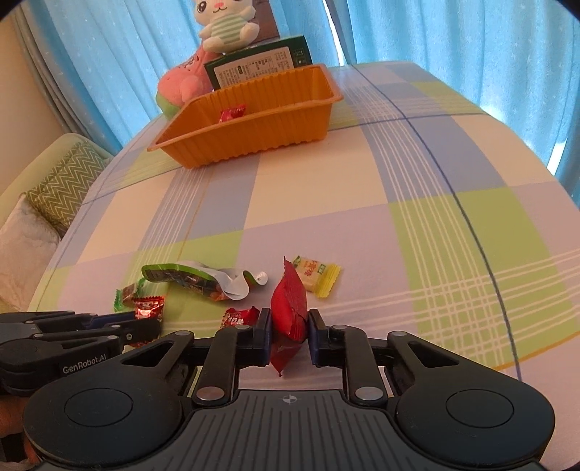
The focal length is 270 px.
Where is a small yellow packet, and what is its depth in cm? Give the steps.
Position in the image: (319, 277)
Opposite edges: (310, 291), (317, 261)
Size in the image = sqrt((317 - 310)^2 + (291 - 261)^2) = 31 px
Physical size ≈ 2.4 cm
Distance = focal length * physical size / size in the image = 270 * 2.4 / 31 = 20.9 cm
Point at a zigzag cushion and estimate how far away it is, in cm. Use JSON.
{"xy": [59, 195], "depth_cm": 84.4}
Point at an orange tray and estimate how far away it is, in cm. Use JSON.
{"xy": [276, 120], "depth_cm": 30.5}
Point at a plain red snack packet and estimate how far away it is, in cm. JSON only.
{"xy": [289, 306], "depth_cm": 12.5}
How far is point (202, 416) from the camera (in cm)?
4.8
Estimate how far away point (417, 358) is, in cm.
6.9
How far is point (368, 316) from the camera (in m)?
0.185
